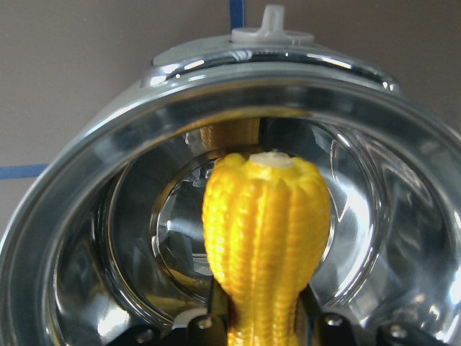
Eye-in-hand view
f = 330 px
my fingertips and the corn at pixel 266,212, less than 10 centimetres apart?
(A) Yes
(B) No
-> A
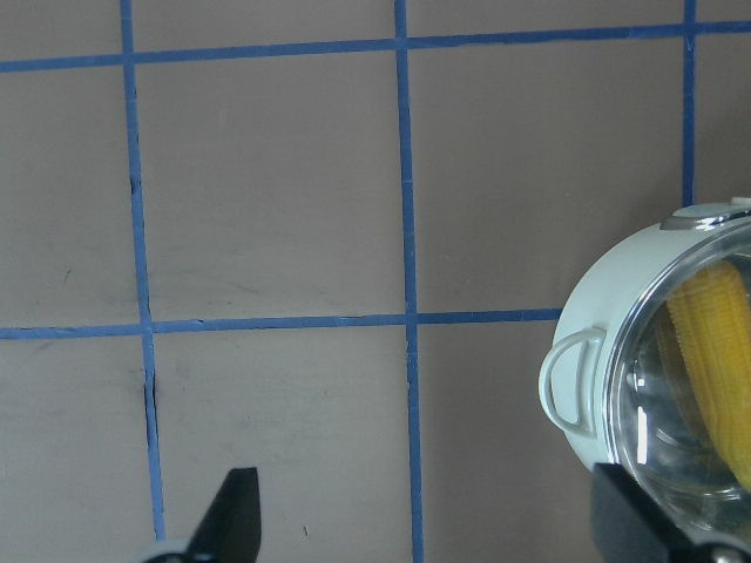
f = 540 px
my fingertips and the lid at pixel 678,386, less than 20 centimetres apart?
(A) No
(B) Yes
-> A
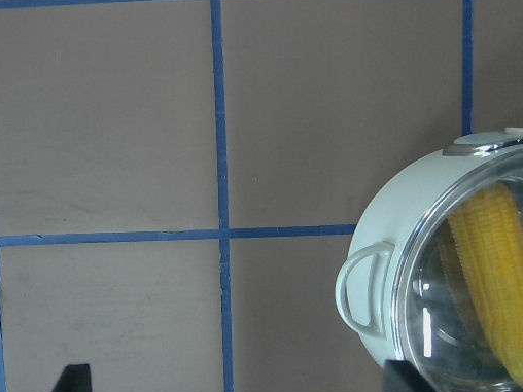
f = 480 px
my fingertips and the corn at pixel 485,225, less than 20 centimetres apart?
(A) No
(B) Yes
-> A
